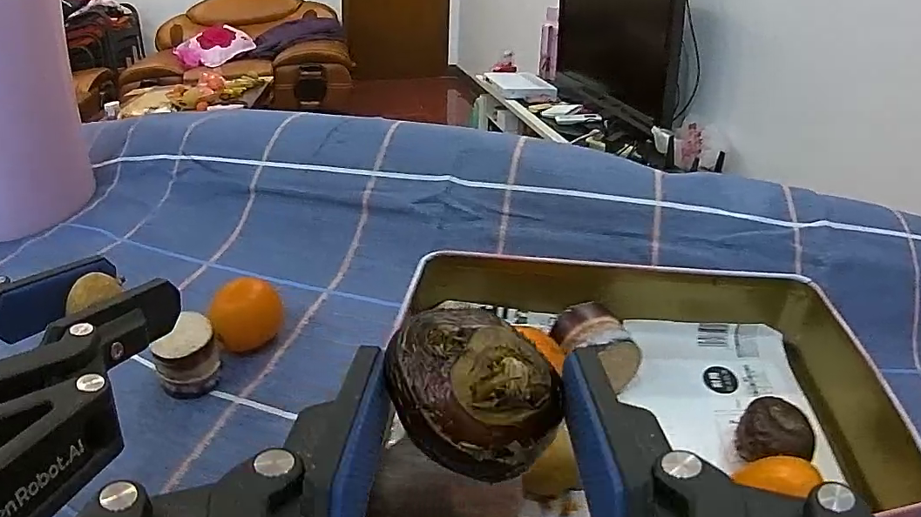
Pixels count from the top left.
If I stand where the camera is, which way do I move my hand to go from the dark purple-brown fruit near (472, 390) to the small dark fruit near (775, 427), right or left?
right
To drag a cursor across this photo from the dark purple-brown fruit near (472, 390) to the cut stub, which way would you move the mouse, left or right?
left
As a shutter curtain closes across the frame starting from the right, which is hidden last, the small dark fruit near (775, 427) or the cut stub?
the cut stub
